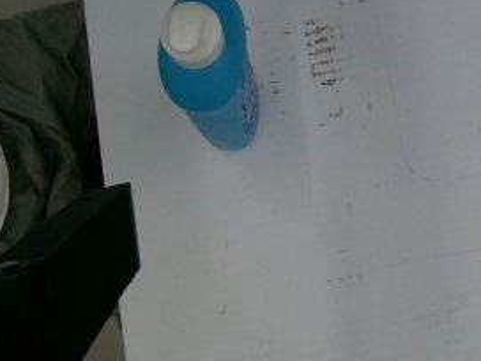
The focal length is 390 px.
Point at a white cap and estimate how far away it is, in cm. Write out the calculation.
Pixel: (193, 30)
Edges: (192, 2), (192, 68)
Size in the image = 68 - 2 = 66 px
Actual size ≈ 3.3 cm
Depth = focal length × actual size / size in the image = 390 × 3.3 / 66 = 19.5 cm
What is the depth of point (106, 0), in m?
0.399
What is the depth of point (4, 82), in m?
0.478
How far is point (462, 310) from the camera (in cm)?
37.1
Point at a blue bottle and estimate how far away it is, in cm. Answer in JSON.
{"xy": [204, 57], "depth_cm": 20.4}
